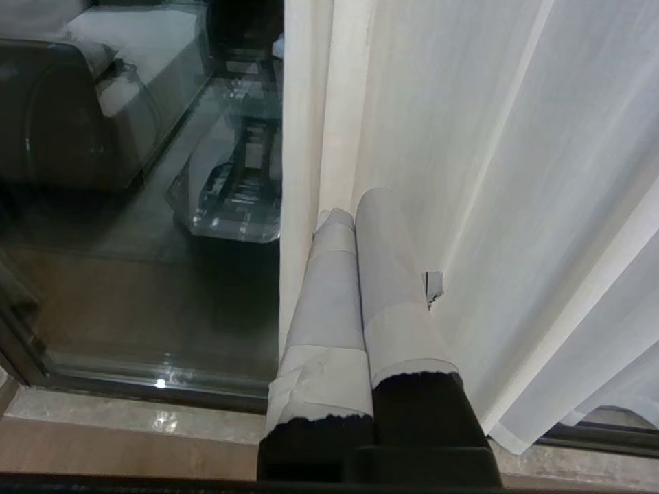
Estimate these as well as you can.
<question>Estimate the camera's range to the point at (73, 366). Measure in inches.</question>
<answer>47.1 inches</answer>
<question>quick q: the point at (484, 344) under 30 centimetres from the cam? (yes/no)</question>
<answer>no</answer>
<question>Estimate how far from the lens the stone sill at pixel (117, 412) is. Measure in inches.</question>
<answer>46.6 inches</answer>
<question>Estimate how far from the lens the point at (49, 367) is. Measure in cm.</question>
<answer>117.3 centimetres</answer>
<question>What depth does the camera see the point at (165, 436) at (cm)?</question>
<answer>115.9 centimetres</answer>
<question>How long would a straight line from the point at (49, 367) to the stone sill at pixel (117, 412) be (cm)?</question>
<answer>22.1 centimetres</answer>
